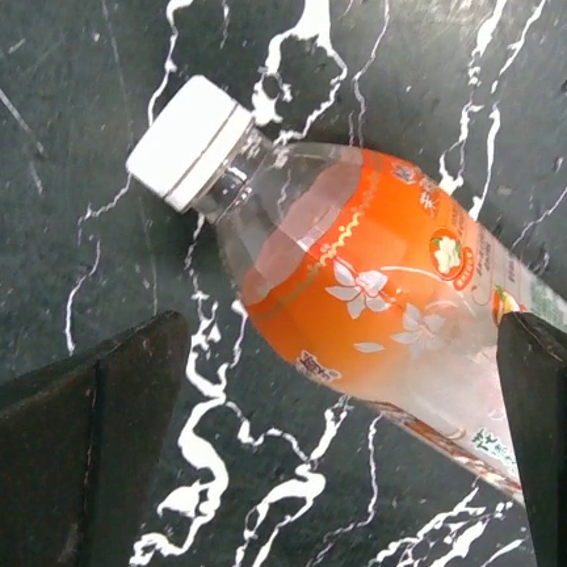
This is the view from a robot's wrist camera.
Would rotating the camera to the left push the orange plastic bottle seen at (x=379, y=284) further from the centre of view?
Options: yes | no
Answer: yes
If a horizontal line sweeps down the photo from its top edge, which would it touch first, the orange plastic bottle seen at (x=379, y=284) or the white cap seen at (x=201, y=124)?
Options: the white cap | the orange plastic bottle
Answer: the white cap
If the picture were rotated 270 degrees clockwise, would the orange plastic bottle seen at (x=379, y=284) appear above or below the white cap seen at (x=201, y=124)?
Options: above | below
Answer: above
